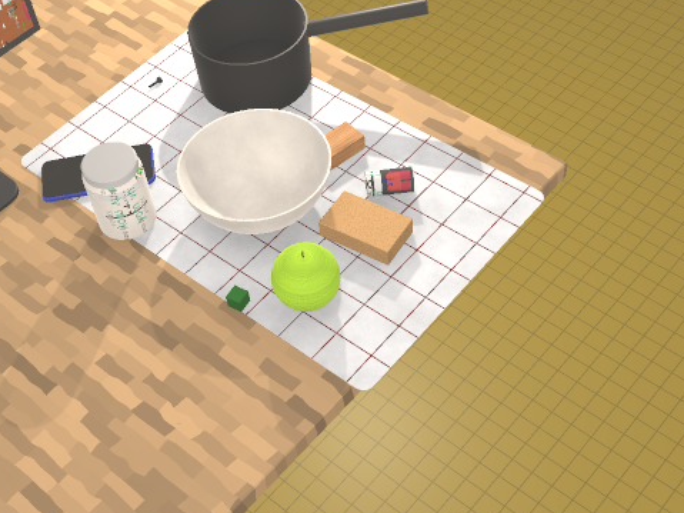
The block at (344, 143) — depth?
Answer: 1.40 m, roughly.
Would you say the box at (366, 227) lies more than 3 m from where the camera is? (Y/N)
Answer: N
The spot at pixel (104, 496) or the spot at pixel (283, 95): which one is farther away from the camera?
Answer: The spot at pixel (283, 95), by depth.
